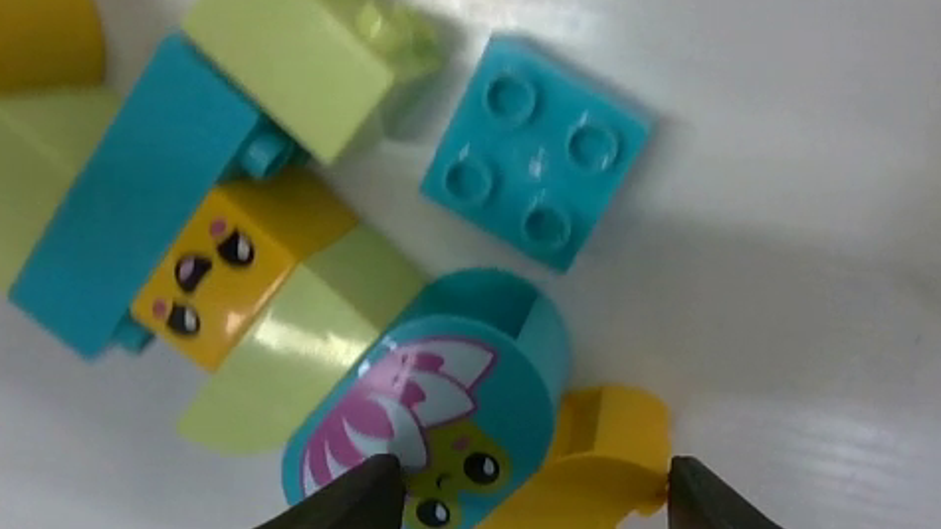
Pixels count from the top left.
Operator: For this frame, decide whether the end effector is aligned with the lime green brick near (288,16) to within 0.045 m. Return a boolean.
Robot: False
Operator: Along the approach direction, how far must the gripper still advance to reach the lime green brick near (288,16)? Reply in plain English.
Robot: Measured along the approach axis, the fingertips are short of the lime green brick near (288,16) by 0.037 m.
